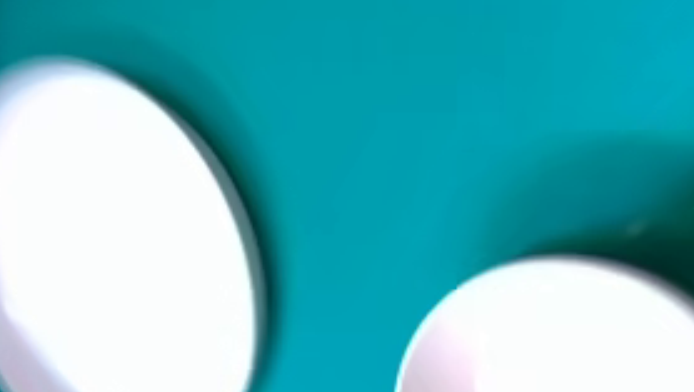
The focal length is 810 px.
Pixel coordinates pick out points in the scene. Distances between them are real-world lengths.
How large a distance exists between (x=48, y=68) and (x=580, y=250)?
243 mm

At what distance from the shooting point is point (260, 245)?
0.349 metres

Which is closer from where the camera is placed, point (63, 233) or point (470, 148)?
point (470, 148)

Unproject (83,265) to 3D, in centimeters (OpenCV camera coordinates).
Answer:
(-12.5, 3.5, 40.6)

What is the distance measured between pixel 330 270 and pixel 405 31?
100 millimetres

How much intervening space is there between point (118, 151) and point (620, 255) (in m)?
0.221

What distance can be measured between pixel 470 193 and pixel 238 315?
0.400 ft

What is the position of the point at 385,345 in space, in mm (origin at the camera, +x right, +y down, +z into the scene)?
(16, 60, 323)

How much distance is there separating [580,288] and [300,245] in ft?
0.403

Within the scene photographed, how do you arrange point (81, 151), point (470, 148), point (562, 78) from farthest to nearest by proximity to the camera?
point (81, 151) → point (470, 148) → point (562, 78)

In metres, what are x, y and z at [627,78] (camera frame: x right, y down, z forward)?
(0.092, -0.038, 0.258)

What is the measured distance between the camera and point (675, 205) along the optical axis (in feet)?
0.835

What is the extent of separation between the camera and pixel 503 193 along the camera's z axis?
286 millimetres

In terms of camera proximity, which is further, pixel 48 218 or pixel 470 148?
pixel 48 218

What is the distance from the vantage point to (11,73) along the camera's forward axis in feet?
1.352

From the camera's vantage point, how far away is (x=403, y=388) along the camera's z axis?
0.269 m

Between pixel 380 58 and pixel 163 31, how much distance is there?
106mm

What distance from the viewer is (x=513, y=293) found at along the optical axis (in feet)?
0.856

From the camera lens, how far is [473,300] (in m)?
0.257

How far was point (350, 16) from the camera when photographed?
0.310 m

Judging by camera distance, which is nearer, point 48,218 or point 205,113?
point 205,113

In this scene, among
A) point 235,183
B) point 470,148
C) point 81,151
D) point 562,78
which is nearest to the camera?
point 562,78

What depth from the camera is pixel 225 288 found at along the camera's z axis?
35.8 centimetres
